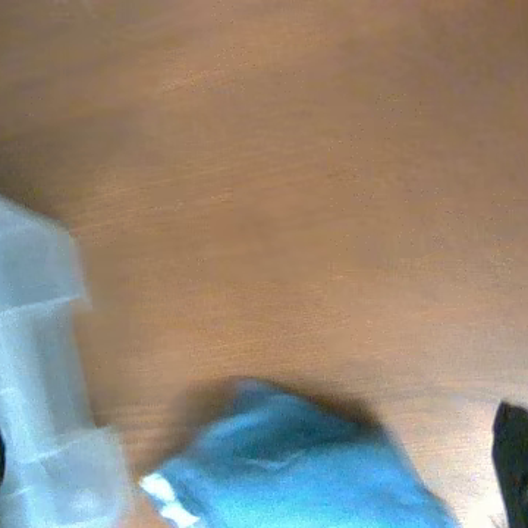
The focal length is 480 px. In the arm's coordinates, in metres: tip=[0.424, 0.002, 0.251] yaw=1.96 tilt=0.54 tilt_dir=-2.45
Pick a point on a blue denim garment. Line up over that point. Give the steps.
Blue denim garment: pixel (283, 467)
Going straight down, the gripper lands at: (294, 338)
Error right in the image ≈ -0.009 m
Error up in the image ≈ -0.093 m
Image right, in the arm's axes = (cos(yaw), sin(yaw)) = (cos(1.96), sin(1.96)) = (-0.379, 0.925)
Image up, in the arm's axes = (-sin(yaw), cos(yaw)) = (-0.925, -0.379)
Move = error right × image right + error up × image up = -0.009 × (-0.379, 0.925) + (-0.093) × (-0.925, -0.379) = (0.089, 0.027) m
New position = tip + move = (0.424, 0.002) + (0.089, 0.027) = (0.513, 0.029) m
Distance to move = √(0.089² + 0.027²) = 0.093 m
Lined up already (within 0.02 m)? 0.093 ≥ 0.02, so no
